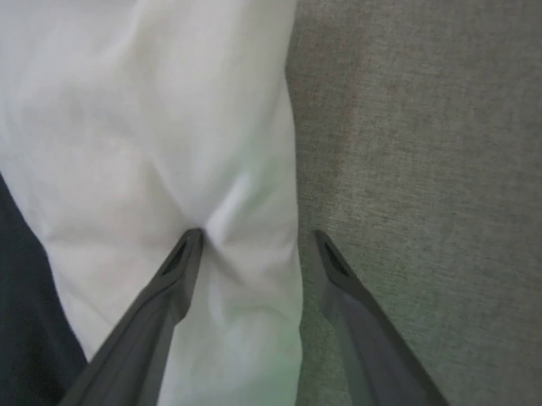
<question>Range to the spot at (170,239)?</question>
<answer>10.4 centimetres</answer>
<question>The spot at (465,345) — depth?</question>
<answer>11.3 centimetres</answer>
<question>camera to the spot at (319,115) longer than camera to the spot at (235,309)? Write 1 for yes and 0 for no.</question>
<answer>1</answer>
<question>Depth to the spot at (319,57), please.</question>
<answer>12.8 centimetres</answer>
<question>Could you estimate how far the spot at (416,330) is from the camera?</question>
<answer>11.6 centimetres</answer>
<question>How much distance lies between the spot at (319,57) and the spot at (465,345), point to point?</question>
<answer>13.6 centimetres</answer>
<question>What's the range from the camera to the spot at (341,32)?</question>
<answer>12.8 centimetres</answer>
